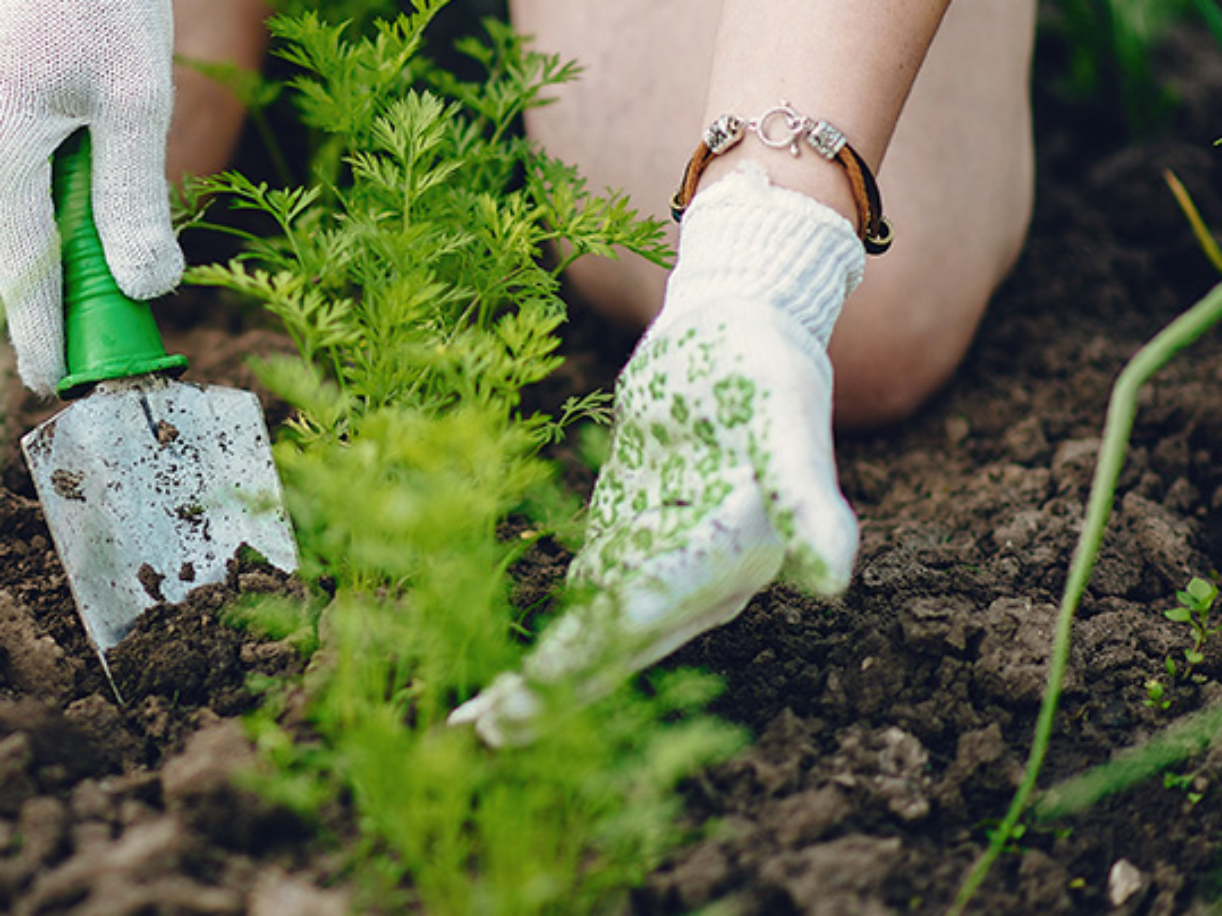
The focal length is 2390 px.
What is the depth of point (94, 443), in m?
0.712
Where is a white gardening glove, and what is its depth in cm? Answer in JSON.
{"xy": [53, 32], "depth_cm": 73.6}
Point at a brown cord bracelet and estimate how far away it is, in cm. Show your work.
Pixel: (792, 141)
Endpoints: (701, 134), (880, 191)
Apparent span = sqrt((880 - 701)**2 + (191 - 134)**2) = 188 px
True span ~ 5.6 cm
Distance from the camera = focal length * true span / apparent span = 2390 * 5.6 / 188 = 71.2 cm
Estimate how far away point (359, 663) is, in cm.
61.9
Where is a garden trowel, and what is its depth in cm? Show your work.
Pixel: (143, 445)
Endpoints: (62, 146), (180, 599)
Apparent span = sqrt((180 - 62)**2 + (599 - 146)**2) = 468 px
True span ~ 14.0 cm
Distance from the camera = focal length * true span / apparent span = 2390 * 14.0 / 468 = 71.5 cm
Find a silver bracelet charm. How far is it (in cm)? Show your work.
Pixel: (781, 137)
Endpoints: (706, 130), (844, 134)
Apparent span = sqrt((844 - 706)**2 + (134 - 130)**2) = 138 px
True span ~ 4.1 cm
Distance from the camera = focal length * true span / apparent span = 2390 * 4.1 / 138 = 71.0 cm
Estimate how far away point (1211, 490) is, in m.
0.813
